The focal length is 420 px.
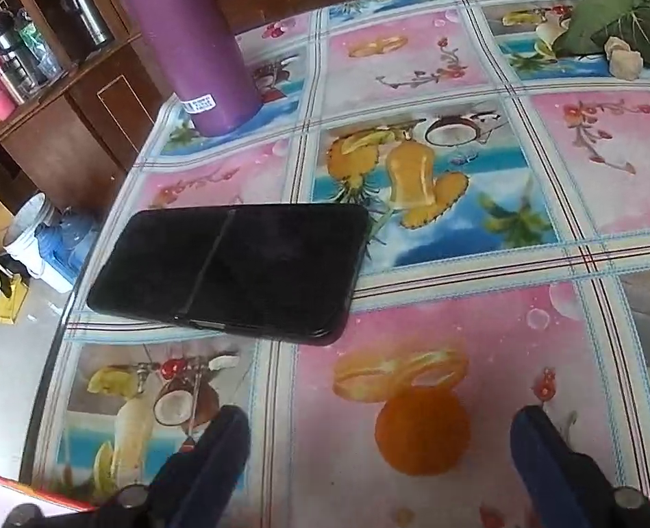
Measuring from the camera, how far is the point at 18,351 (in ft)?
5.19

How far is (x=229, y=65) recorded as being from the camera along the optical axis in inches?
11.78

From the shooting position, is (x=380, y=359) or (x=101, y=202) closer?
(x=380, y=359)

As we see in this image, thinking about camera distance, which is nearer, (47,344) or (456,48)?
(456,48)

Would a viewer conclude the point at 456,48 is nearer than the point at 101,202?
Yes

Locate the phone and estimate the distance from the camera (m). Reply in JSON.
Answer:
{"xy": [231, 263], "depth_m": 0.213}

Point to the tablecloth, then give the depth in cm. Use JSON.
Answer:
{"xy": [625, 157], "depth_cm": 18.8}

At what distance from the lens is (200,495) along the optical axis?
8.0 centimetres

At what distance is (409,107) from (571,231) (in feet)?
0.47

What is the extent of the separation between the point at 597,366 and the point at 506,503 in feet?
0.21

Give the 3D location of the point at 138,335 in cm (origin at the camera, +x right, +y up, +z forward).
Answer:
(-10.8, -3.8, 22.3)

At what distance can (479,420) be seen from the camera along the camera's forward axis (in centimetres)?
13.9

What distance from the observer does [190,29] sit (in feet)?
0.87

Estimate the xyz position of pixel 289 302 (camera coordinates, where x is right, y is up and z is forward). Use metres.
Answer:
(-0.016, -0.017, 0.190)

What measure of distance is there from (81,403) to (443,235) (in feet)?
0.71

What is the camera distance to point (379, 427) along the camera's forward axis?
0.15 meters

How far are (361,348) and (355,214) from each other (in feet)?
0.23

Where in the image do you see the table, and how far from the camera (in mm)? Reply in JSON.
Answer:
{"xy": [625, 253], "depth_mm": 156}

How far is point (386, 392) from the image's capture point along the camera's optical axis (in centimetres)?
15.8

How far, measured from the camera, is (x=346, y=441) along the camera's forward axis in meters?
0.15
